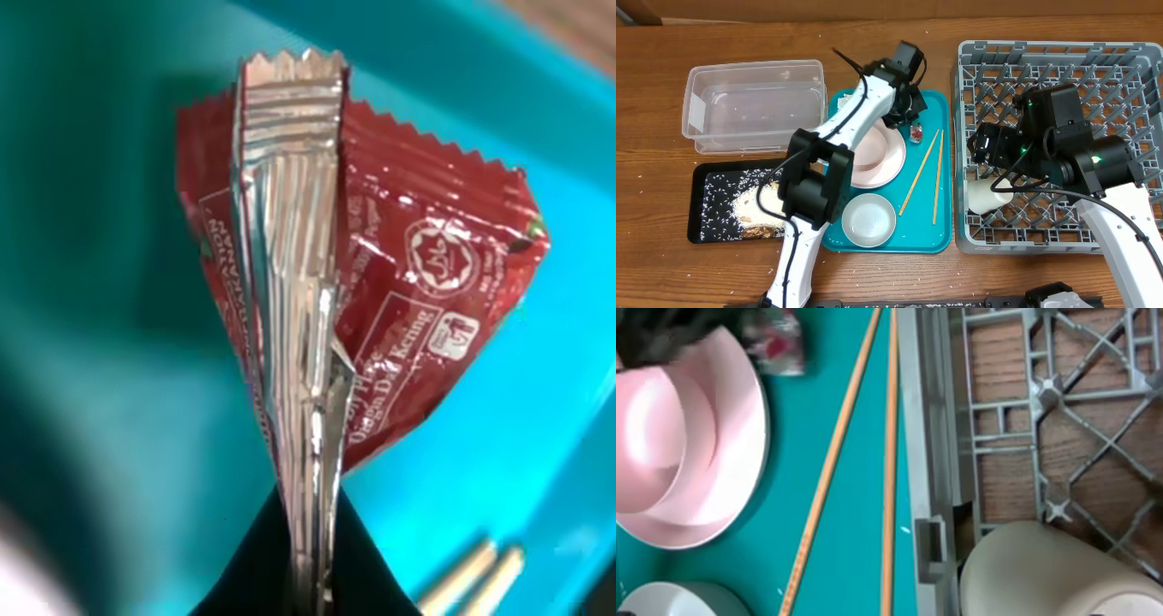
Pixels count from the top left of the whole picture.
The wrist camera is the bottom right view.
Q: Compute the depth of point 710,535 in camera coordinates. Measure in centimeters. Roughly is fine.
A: Looks like 36 centimeters.
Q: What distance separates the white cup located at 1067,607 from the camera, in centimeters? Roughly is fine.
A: Roughly 19 centimeters from the viewpoint.
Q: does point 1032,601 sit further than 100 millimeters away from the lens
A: Yes.
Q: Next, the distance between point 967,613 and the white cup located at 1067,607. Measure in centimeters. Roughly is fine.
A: Straight line: 8 centimeters.
